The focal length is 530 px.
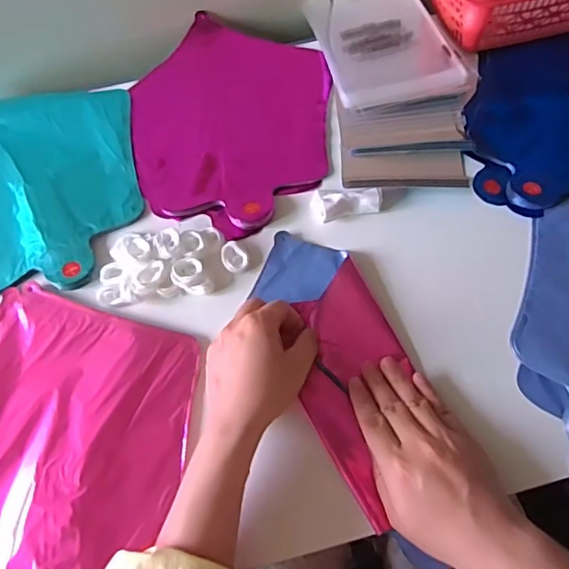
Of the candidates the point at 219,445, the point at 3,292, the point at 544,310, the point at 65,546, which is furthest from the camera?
the point at 3,292

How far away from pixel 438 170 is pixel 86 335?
1.151ft

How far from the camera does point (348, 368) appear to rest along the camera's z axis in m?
0.429

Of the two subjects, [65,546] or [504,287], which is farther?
[504,287]

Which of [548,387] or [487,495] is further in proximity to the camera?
[548,387]

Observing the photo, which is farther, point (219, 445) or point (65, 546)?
point (65, 546)

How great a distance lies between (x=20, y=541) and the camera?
396 mm

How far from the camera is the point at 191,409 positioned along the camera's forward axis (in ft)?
1.378

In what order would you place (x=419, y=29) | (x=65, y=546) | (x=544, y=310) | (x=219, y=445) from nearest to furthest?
(x=219, y=445), (x=65, y=546), (x=544, y=310), (x=419, y=29)

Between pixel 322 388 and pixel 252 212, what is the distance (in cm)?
16.8

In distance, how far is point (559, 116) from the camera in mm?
514

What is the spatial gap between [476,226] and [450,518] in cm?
25.3

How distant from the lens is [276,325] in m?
0.389

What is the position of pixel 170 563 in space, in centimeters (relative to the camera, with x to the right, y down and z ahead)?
(-6.5, 15.9, 31.5)

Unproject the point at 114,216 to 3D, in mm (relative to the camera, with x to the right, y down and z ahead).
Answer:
(-160, -66, 500)

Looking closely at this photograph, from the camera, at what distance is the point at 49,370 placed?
0.441 m

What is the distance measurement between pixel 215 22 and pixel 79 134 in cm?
19.7

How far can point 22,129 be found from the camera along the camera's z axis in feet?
1.818

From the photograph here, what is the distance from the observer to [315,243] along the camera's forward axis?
0.476 metres

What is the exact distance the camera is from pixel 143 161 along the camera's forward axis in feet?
1.713

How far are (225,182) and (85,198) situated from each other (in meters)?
0.135

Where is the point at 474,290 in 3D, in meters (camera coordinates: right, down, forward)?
(0.173, 0.004, 0.473)

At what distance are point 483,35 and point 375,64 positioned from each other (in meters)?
0.117
